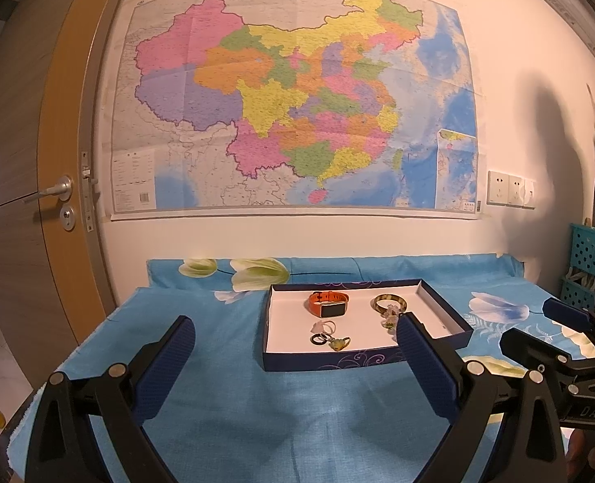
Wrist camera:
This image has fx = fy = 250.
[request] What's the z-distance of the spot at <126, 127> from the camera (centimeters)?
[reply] 44.7cm.
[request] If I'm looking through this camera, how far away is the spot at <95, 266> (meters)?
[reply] 0.406m.
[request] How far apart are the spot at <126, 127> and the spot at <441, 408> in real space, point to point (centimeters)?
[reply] 67.5cm.
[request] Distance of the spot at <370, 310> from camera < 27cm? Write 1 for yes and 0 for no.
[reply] 0
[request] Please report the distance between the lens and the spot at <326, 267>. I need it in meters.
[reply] 0.526m.
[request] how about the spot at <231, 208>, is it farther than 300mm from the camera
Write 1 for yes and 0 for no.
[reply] 1
